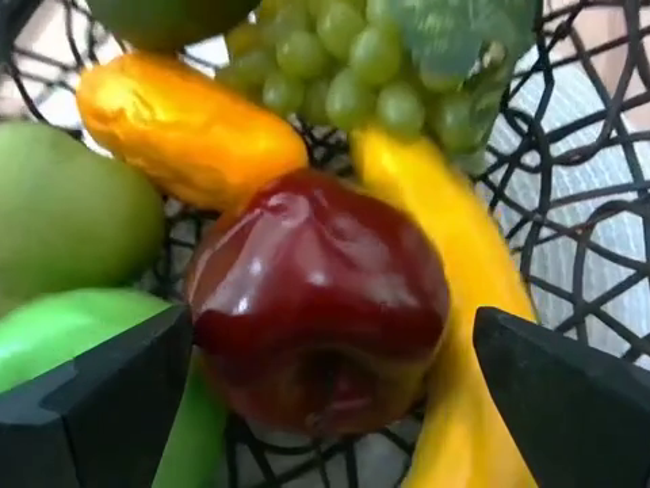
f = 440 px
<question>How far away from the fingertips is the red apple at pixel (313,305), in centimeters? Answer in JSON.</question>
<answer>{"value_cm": 1.4}</answer>
